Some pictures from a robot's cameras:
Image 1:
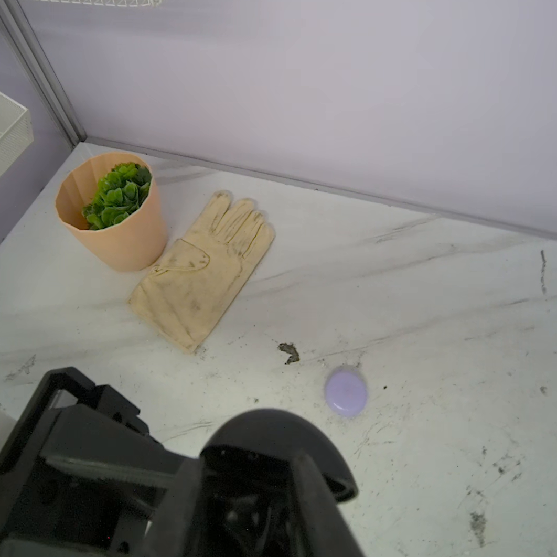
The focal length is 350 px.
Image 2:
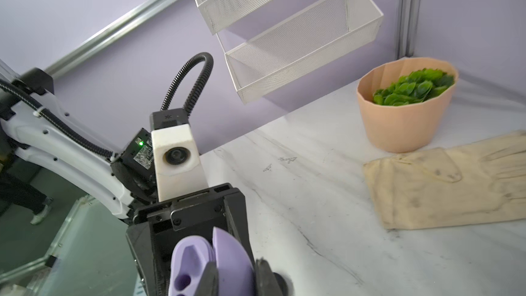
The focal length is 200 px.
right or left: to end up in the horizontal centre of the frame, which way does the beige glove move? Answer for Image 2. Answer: left
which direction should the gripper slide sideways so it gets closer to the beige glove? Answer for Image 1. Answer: left
